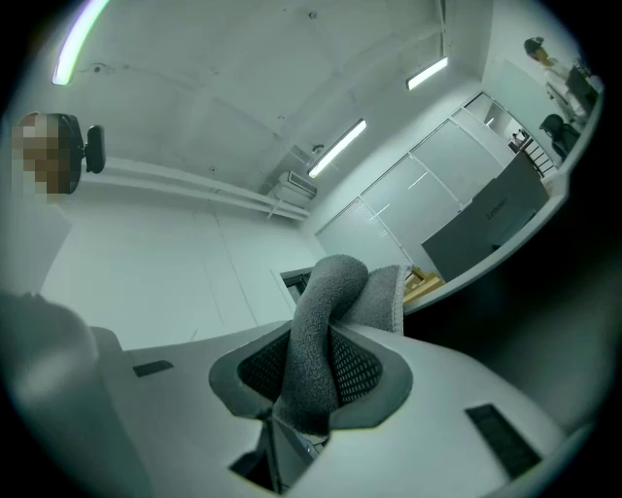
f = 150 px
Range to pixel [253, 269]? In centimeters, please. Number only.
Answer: 175.5
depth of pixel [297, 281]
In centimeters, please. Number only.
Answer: 267.0
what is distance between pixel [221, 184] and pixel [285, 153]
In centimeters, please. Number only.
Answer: 138.7
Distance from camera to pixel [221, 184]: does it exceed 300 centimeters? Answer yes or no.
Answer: No
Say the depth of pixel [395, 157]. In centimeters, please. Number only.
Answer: 216.1
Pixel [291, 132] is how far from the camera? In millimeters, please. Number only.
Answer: 2096
